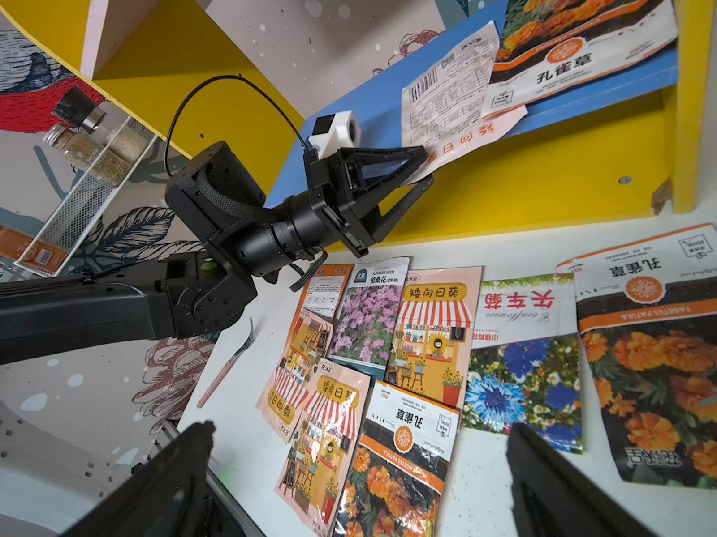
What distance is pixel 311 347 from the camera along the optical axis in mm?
485

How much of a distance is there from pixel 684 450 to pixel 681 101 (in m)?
0.21

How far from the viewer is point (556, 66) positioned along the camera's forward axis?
0.743 feet

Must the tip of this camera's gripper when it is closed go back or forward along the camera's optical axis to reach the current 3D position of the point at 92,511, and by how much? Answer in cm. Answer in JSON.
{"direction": "back", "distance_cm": 3.2}

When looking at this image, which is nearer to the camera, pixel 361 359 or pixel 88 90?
pixel 361 359

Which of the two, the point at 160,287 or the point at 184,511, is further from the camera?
the point at 160,287

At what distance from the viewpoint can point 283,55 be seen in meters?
0.67

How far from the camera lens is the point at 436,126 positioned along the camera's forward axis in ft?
0.96

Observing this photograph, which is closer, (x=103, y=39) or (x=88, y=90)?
(x=103, y=39)

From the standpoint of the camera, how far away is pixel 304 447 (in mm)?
408

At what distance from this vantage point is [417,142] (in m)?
0.30

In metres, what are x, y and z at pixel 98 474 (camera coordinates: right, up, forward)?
(-0.322, -0.238, 0.372)

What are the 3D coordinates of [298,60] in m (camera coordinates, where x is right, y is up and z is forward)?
(-0.133, 0.435, 0.669)

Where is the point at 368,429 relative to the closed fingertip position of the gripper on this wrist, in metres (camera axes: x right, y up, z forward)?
(0.012, -0.131, 0.268)

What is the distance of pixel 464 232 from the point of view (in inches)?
15.60

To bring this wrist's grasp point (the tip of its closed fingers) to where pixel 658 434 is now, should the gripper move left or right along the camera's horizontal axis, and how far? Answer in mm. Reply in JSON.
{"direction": "right", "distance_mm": 211}

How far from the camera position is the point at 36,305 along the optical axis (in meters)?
0.23

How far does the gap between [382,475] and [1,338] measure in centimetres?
35.2

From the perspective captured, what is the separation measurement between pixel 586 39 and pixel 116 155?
0.70m

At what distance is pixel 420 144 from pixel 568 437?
26.7 cm

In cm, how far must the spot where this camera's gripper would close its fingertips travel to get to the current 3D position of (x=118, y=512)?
6.0

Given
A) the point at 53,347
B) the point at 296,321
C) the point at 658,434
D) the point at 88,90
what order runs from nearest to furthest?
the point at 658,434
the point at 53,347
the point at 296,321
the point at 88,90

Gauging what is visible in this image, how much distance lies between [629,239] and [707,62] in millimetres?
147

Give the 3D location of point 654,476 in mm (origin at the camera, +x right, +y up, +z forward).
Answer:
(200, -131, 208)

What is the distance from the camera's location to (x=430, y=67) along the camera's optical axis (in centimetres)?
34.3

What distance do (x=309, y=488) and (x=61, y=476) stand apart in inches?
10.70

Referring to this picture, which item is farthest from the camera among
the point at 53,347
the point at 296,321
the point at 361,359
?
the point at 296,321
